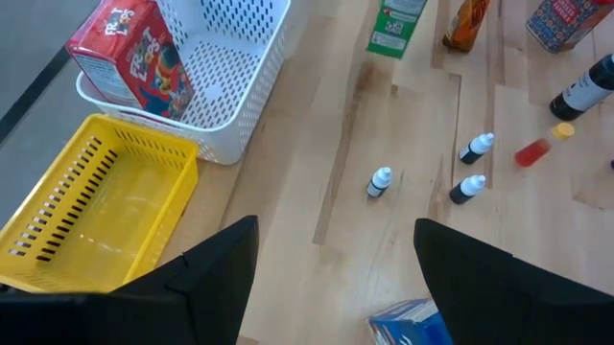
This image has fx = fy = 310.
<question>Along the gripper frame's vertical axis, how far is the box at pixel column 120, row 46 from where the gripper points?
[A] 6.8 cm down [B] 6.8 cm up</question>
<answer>B</answer>
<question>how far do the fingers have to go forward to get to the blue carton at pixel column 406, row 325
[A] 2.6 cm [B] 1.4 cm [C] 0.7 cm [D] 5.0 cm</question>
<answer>D</answer>
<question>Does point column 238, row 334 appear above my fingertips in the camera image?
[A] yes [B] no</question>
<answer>B</answer>
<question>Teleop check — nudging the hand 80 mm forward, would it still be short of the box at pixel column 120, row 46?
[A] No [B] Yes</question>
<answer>B</answer>
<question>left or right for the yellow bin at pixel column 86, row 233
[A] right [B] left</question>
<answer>B</answer>
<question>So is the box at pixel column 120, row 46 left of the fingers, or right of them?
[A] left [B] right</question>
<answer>A</answer>
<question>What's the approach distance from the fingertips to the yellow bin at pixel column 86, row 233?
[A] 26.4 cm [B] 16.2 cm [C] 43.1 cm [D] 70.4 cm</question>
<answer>B</answer>
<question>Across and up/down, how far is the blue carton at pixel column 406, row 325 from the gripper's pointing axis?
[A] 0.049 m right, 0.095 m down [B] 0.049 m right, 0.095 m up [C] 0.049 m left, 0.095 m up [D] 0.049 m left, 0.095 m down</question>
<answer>A</answer>
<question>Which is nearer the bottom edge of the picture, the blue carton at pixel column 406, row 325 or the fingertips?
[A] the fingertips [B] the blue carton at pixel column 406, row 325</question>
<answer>B</answer>
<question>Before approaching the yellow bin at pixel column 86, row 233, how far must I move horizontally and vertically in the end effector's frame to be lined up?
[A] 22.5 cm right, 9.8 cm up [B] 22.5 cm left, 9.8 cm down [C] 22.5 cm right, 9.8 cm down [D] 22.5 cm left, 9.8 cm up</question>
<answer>B</answer>
